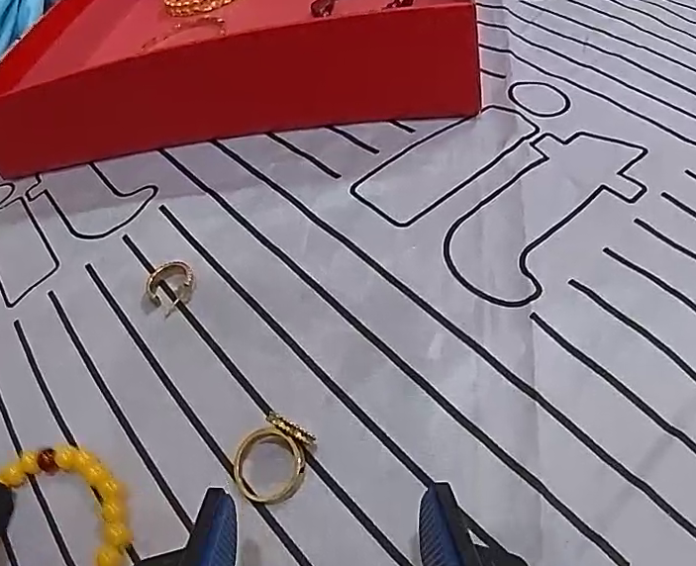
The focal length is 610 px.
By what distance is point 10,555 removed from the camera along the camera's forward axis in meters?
0.15

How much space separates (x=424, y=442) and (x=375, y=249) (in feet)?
0.23

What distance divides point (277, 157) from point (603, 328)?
0.461 feet

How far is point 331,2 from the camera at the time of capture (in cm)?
33.0

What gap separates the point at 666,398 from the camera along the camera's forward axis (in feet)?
0.49

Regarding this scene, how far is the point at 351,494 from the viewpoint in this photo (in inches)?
5.89

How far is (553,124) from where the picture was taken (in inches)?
9.00

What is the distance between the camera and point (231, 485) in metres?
0.16

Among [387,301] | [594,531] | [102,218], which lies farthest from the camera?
[102,218]

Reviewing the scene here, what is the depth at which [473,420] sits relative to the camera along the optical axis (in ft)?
0.51

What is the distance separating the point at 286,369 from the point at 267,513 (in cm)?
4.4

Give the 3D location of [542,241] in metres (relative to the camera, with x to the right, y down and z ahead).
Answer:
(0.062, -0.014, 0.191)

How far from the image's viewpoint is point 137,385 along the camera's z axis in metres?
0.18

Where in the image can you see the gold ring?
(270, 463)

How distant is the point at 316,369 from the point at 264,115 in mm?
121

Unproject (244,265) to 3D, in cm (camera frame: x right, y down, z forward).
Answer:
(-3.5, -0.6, 20.8)

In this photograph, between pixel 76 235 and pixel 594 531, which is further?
pixel 76 235

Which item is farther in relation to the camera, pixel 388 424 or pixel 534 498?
pixel 388 424
